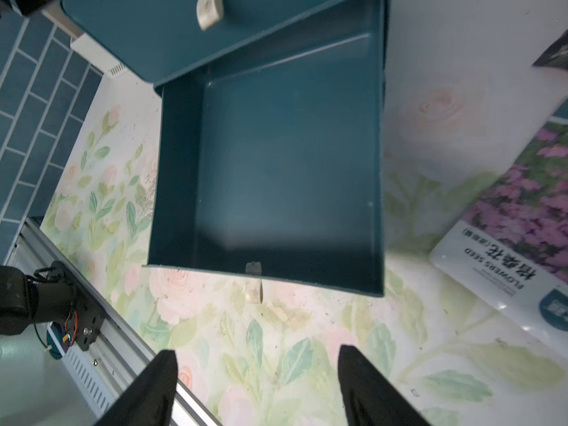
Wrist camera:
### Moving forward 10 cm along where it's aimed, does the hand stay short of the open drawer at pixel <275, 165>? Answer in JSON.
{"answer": true}

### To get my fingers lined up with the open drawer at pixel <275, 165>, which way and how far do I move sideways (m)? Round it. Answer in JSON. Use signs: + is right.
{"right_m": 0.02}

